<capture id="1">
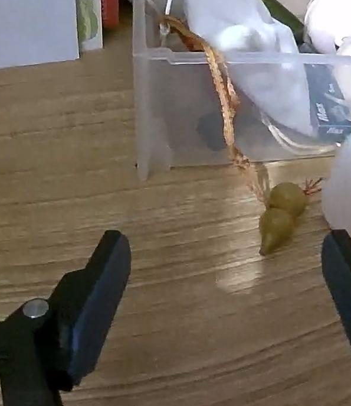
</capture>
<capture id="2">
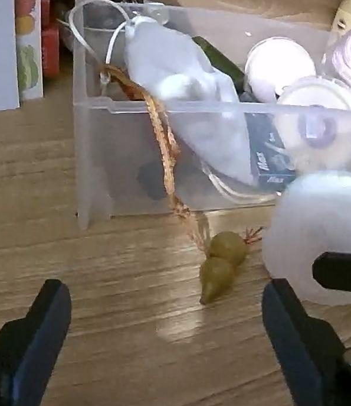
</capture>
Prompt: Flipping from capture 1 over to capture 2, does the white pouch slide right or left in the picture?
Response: Left.

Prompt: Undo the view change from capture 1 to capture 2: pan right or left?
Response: Left.

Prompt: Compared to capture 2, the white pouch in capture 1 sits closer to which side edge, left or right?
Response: Right.

